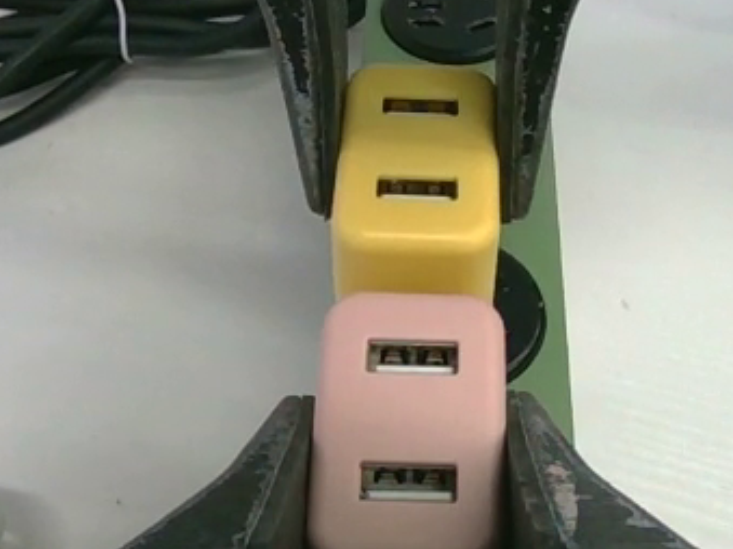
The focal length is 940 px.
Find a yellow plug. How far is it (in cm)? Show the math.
Pixel: (414, 219)
Endpoints: (337, 180), (499, 184)
Size in pixels = sqrt((499 - 337)^2 + (184 - 180)^2) = 162 px
Physical size ≈ 2.5 cm
Depth = focal length * physical size / size in pixels = 940 * 2.5 / 162 = 14.5 cm
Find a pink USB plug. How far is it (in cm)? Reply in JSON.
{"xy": [407, 454], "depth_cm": 11.9}
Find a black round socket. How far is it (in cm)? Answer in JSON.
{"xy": [440, 14], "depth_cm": 16.9}
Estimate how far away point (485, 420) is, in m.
0.122
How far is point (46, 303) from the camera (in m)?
0.257
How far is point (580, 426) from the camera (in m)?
0.239
